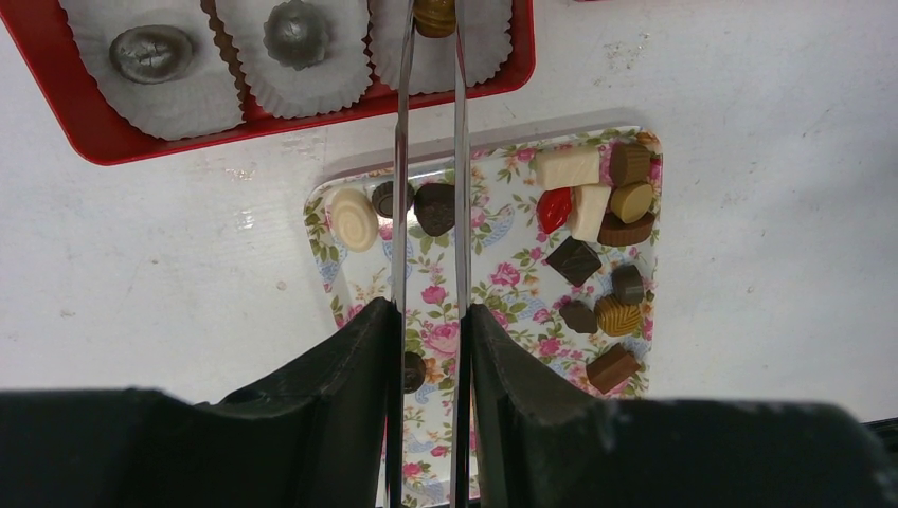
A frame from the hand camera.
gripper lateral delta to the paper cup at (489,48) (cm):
right by 2.5
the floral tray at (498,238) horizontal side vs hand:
right
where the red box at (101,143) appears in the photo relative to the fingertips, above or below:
above
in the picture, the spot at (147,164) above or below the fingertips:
above
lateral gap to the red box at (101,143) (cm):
left by 14.8
